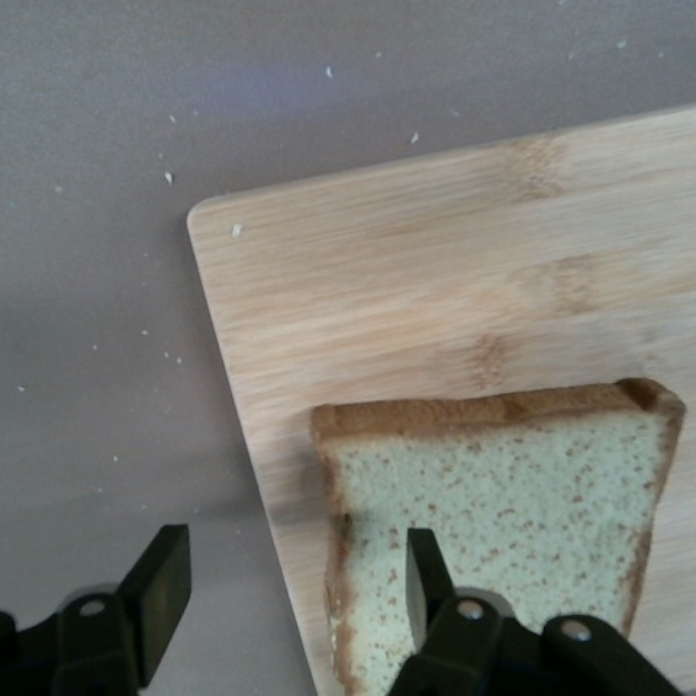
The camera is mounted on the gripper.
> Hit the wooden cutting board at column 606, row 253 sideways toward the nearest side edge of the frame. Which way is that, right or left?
Right
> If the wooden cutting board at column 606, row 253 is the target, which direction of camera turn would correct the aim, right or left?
Right
